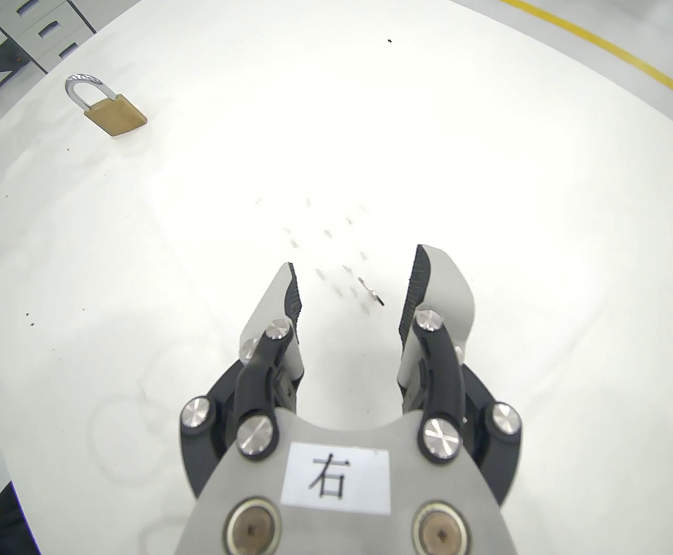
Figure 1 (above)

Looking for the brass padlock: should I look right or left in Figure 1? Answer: left
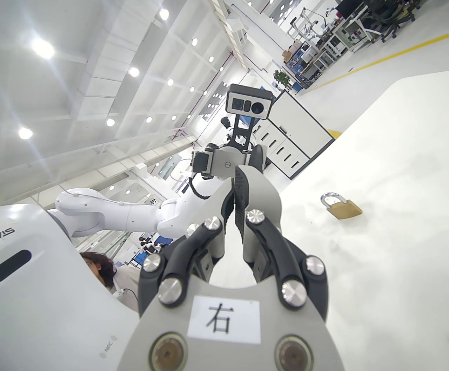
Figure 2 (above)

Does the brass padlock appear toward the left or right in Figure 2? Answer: right
